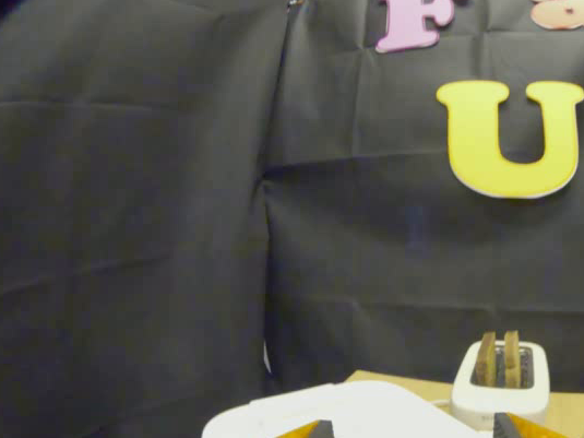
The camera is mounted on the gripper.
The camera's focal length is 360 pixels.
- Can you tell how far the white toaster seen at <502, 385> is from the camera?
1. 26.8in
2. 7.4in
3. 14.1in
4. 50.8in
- 3. 14.1in
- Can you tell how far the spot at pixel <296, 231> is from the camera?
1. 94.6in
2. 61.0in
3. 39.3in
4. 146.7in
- 3. 39.3in
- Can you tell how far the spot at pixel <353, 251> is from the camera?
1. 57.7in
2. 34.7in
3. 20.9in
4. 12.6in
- 2. 34.7in
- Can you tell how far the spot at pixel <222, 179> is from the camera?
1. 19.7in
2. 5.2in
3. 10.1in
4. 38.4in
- 4. 38.4in
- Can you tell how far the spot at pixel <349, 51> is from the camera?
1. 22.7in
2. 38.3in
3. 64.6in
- 2. 38.3in
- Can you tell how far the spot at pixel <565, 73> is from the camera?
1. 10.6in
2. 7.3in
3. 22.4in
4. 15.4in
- 3. 22.4in
